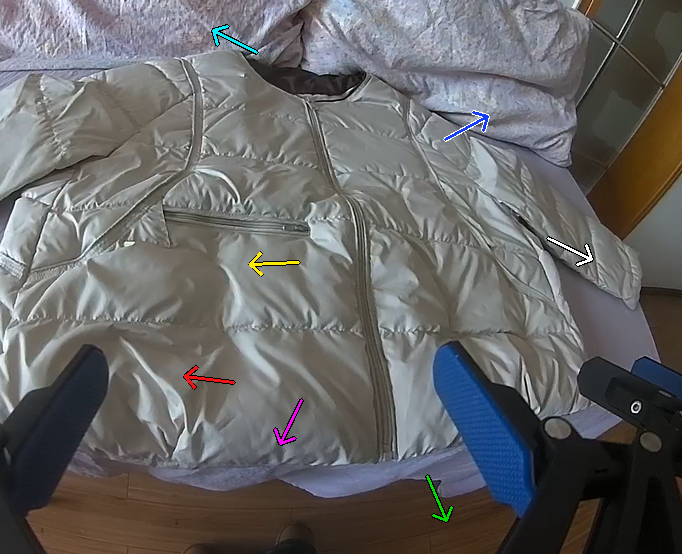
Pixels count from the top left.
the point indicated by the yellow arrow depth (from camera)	28.3 centimetres.
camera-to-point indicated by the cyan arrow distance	44.9 centimetres.
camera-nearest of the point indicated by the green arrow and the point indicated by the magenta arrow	The point indicated by the magenta arrow.
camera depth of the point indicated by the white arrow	52.5 centimetres.
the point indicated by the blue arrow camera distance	61.6 centimetres.
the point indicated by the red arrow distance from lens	21.1 centimetres.
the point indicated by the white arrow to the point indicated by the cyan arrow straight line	66.3 centimetres.
